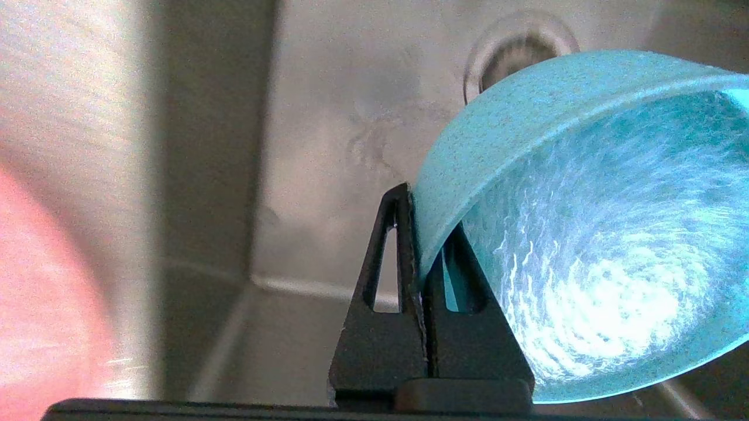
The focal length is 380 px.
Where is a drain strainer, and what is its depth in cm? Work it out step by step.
Position in the image: (529, 37)
Endpoints: (466, 69), (563, 23)
Size in pixels = √((563 - 466)² + (69 - 23)²) = 107 px
Physical size ≈ 10.2 cm
Distance from the camera = focal length × physical size / size in pixels = 380 × 10.2 / 107 = 36.2 cm
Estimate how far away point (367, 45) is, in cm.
35.5
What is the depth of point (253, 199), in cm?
38.6
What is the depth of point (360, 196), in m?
0.408
